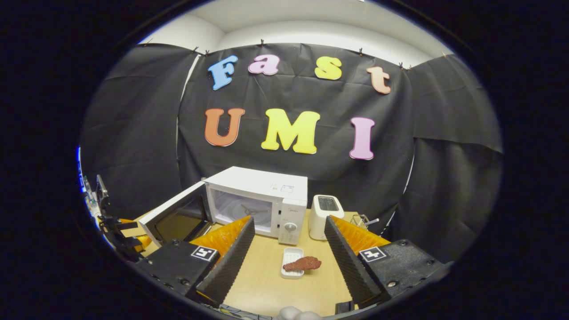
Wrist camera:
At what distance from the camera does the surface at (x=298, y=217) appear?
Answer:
445mm
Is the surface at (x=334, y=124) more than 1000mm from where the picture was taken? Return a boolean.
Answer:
false
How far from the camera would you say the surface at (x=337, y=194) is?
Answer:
912mm
